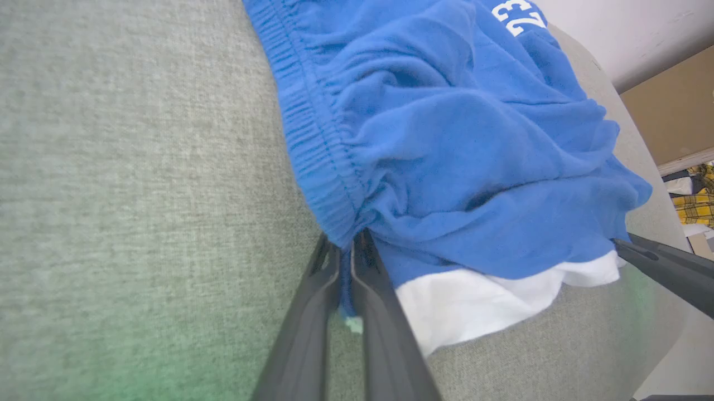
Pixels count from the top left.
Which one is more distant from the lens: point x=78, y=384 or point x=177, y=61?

Point x=177, y=61.

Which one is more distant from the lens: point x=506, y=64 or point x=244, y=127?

Point x=506, y=64.

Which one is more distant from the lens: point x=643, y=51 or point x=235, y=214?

Point x=643, y=51.

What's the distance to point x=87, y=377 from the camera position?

Around 6.4 centimetres.

